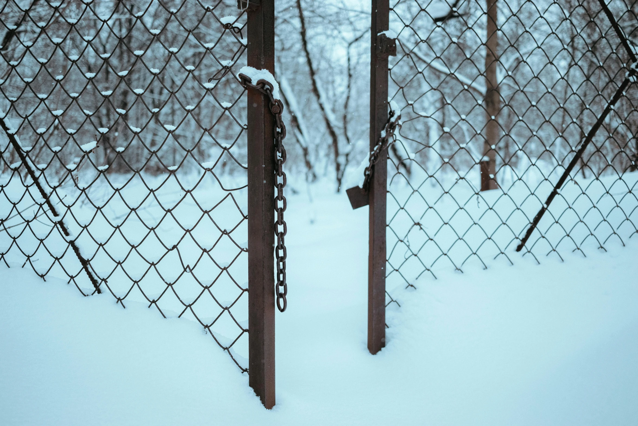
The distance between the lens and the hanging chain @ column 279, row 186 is 86.9 cm.
